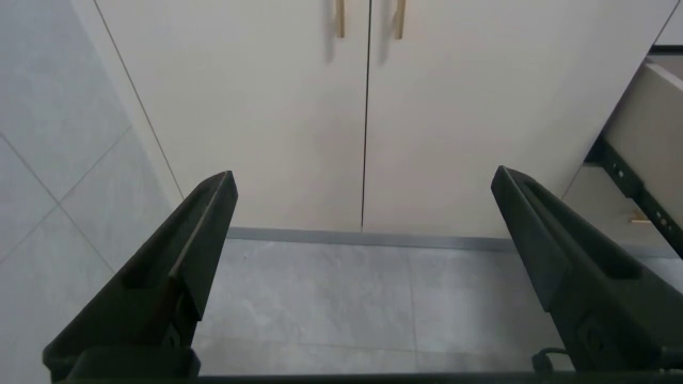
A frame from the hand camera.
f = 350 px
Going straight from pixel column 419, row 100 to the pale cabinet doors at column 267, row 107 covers 25 cm.
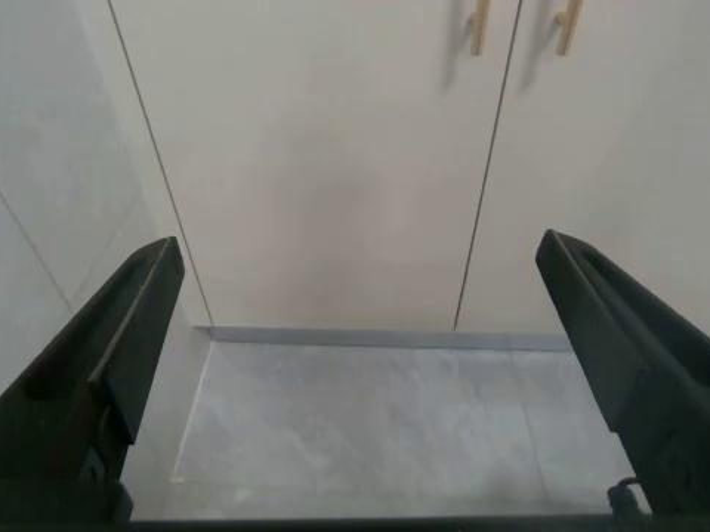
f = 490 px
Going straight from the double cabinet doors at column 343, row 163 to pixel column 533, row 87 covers 22 cm.
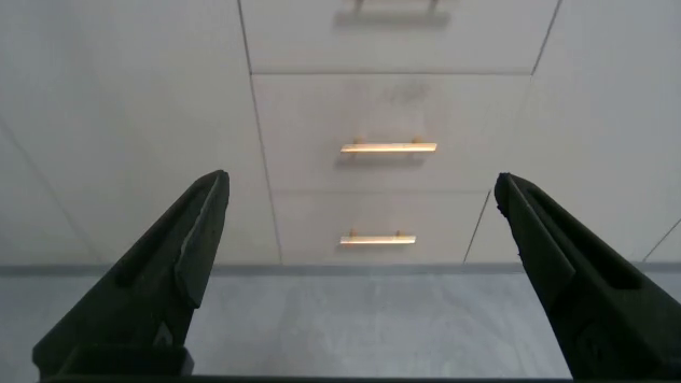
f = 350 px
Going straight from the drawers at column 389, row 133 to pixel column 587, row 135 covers 34 cm.
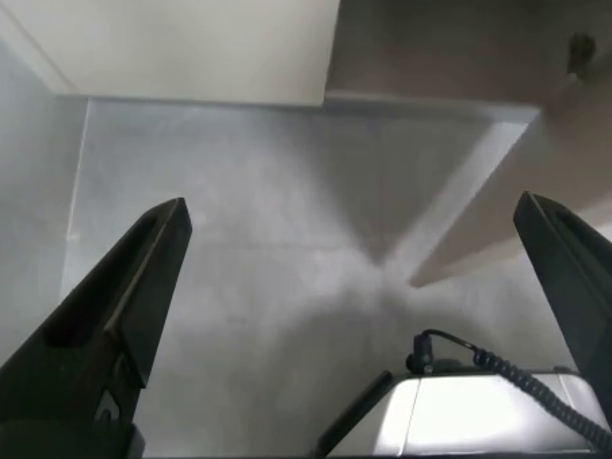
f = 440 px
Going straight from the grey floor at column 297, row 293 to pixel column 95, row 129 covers 47 cm.
